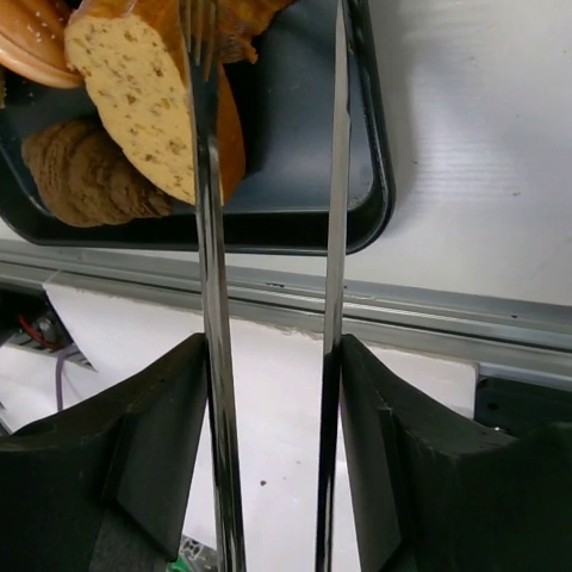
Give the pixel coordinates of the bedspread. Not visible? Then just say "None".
None
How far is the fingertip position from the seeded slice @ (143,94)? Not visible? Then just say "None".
Approx. 0.148 m.
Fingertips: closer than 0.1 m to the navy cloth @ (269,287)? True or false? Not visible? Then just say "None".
None
